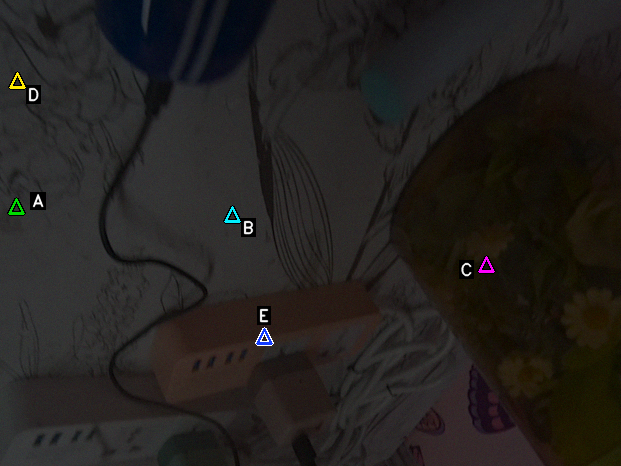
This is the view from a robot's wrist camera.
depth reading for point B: 26.0 centimetres
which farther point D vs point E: point E
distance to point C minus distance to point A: 8.9 centimetres
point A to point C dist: 23.0 centimetres
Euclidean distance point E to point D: 18.6 centimetres
